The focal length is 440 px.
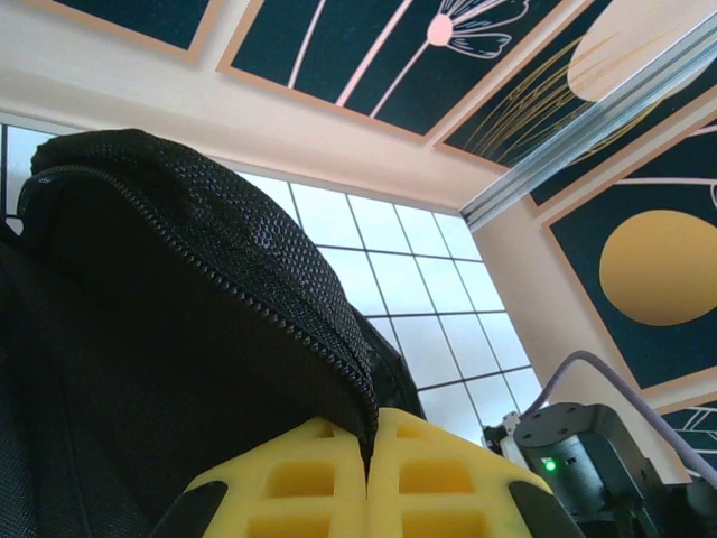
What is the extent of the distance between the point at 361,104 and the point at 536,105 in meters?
0.296

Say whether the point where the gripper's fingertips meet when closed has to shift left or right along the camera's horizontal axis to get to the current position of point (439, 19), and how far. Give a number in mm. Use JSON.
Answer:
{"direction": "right", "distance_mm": 90}

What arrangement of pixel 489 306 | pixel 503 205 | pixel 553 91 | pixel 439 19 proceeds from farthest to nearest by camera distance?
pixel 503 205 → pixel 489 306 → pixel 553 91 → pixel 439 19

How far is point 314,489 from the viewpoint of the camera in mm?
72

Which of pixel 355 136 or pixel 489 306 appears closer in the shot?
pixel 355 136

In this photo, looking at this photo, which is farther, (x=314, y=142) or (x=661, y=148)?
(x=661, y=148)

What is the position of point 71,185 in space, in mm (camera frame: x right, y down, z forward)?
(-64, -19, 99)

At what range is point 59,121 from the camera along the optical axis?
42.6 centimetres

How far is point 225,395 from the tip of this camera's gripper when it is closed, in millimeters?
36

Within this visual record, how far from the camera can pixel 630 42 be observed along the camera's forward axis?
0.608 meters

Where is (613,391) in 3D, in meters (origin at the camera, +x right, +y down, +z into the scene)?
(0.414, 0.194, 0.708)

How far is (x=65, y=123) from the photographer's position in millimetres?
429

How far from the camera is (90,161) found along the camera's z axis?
0.090 meters

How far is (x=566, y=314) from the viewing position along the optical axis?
2.532 ft

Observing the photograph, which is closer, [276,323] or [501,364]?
[276,323]

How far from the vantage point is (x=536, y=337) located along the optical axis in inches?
31.64

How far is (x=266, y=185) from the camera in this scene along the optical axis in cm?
56.3

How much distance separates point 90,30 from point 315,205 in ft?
1.010

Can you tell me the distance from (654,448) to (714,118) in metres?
0.494

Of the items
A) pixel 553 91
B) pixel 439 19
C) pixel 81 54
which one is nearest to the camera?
pixel 81 54

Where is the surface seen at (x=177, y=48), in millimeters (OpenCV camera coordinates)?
(-169, -211, 416)

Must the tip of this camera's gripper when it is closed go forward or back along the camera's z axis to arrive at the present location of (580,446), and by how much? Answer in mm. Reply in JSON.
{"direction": "forward", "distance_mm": 188}

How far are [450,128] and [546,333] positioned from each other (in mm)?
405

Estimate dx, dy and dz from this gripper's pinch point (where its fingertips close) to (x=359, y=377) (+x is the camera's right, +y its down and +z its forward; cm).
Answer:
(-0.1, -1.6, -1.6)

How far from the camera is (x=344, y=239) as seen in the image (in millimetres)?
604

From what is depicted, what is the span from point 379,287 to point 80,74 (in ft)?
1.315

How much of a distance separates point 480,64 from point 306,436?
0.586m
